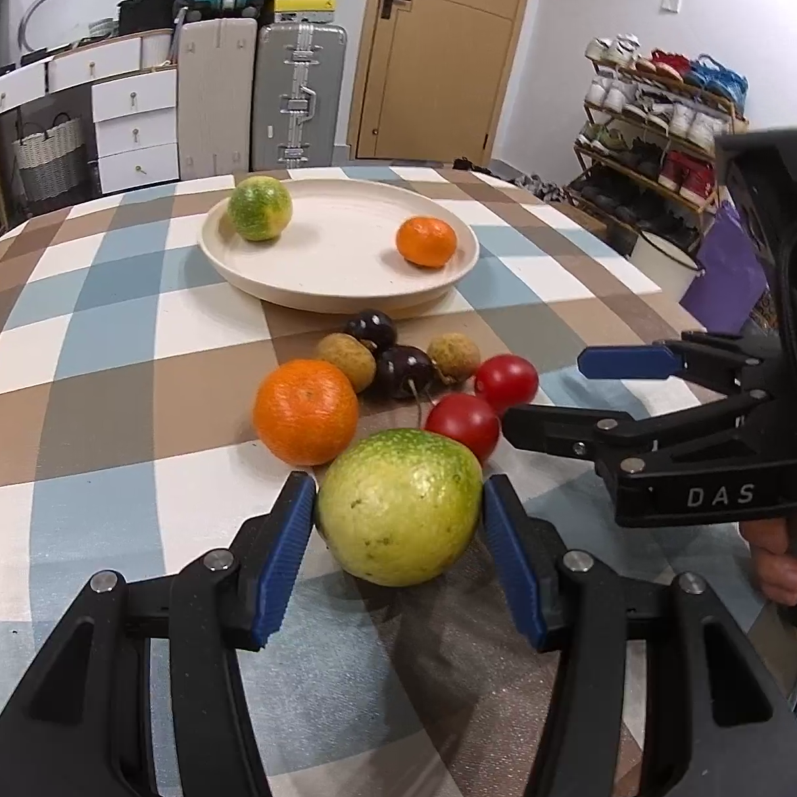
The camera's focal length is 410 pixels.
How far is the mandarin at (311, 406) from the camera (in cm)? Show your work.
True size ≈ 3.9 cm
Opposite edges: (265, 447), (346, 377)
Size in pixels = √((346 - 265)² + (447 - 377)²) = 107 px
Distance from the camera = focal length × true size / size in pixels = 410 × 3.9 / 107 = 14.9 cm
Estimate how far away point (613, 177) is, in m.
1.380
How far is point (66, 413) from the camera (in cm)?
14.5
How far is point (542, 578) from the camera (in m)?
0.070
